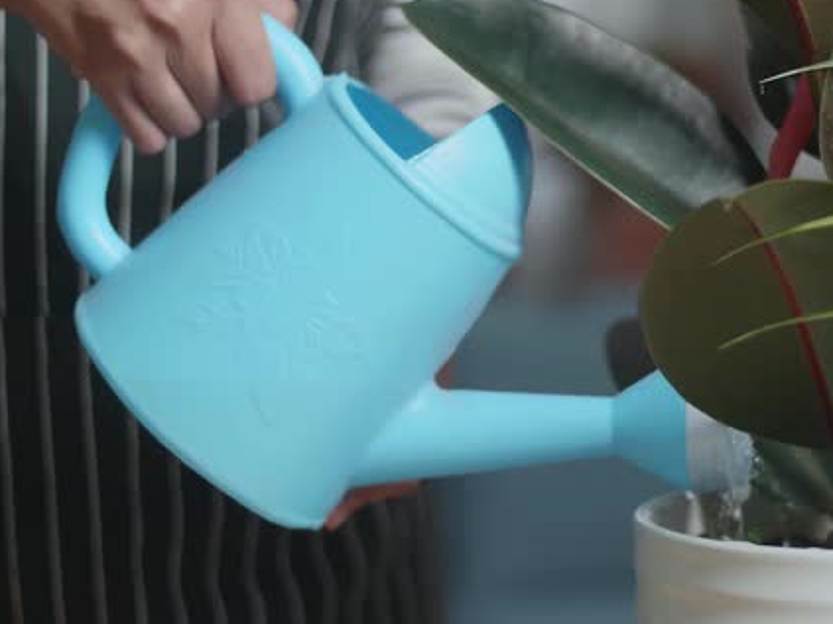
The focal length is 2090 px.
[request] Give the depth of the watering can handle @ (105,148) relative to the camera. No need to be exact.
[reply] roughly 94 cm
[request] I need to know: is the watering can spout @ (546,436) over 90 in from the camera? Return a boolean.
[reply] false
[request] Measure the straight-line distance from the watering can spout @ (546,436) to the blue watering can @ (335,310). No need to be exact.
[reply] roughly 12 cm
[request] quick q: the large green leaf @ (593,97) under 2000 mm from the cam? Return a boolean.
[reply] true
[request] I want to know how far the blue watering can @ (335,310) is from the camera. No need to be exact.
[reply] roughly 88 cm
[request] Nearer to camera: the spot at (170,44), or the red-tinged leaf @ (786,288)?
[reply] the red-tinged leaf @ (786,288)
